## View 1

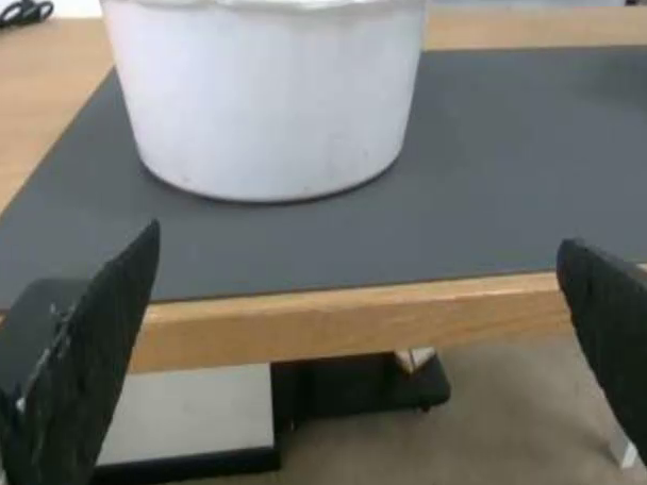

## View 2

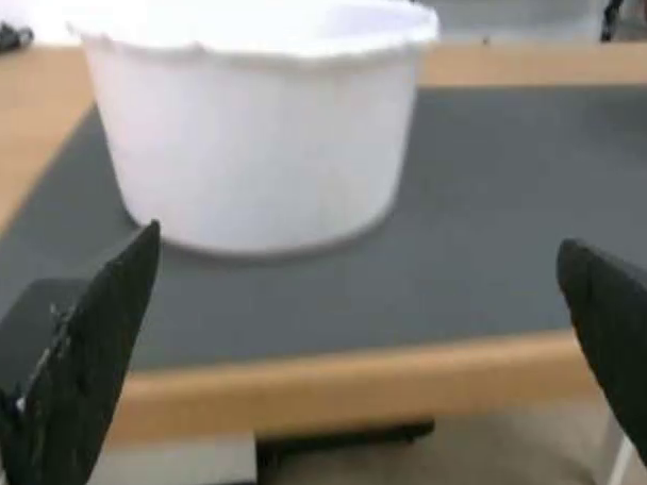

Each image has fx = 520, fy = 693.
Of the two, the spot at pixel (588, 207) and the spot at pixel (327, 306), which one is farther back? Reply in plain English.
The spot at pixel (588, 207) is more distant.
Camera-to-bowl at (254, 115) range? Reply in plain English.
Its depth is about 10.7 inches.
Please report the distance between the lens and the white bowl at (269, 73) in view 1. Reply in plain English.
Close to 11.3 inches.
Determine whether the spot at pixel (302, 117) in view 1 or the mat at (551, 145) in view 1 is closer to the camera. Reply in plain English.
The spot at pixel (302, 117) in view 1 is closer.
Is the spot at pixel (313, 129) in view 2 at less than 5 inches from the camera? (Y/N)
N
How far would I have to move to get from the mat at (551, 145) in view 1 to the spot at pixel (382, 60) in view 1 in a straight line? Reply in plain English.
Close to 7.0 inches.
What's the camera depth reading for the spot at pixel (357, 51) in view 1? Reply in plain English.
It's about 11.7 inches away.
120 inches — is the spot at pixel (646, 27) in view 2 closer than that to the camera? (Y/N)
Y
